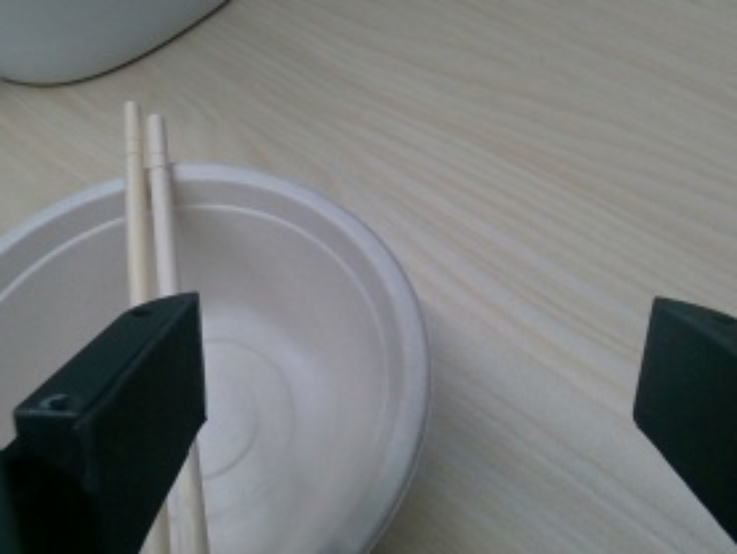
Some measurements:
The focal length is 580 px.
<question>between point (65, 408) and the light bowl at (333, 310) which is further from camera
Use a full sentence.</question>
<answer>Looking at point (65, 408) and the light bowl at (333, 310), the one further back is the light bowl at (333, 310).</answer>
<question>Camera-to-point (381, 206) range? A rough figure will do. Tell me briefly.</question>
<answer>The scene depth at point (381, 206) is 23 centimeters.</answer>
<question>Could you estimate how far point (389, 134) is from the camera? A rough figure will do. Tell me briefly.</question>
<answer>The camera is separated from point (389, 134) by 25 centimeters.</answer>
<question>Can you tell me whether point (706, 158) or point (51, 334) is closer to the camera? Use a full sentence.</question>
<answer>Between point (51, 334) and point (706, 158), the nearer to the camera turns out to be point (51, 334).</answer>
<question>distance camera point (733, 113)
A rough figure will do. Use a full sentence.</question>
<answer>Relative to the camera, point (733, 113) sits at a depth of 26 centimeters.</answer>
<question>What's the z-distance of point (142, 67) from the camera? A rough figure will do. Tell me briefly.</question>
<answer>Looking through the camera, point (142, 67) is about 28 centimeters away.</answer>
